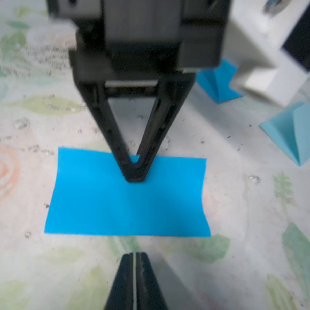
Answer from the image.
In the end effector frame, the vertical misalignment between the approach axis and the sheet at (126, 204) is 0.2 centimetres up.
Taken left-right from the claw, the sheet at (126, 204) is located 0.4 centimetres left.
The sheet at (126, 204) lies ahead of the gripper tips, along the gripper axis, by 4.1 centimetres.
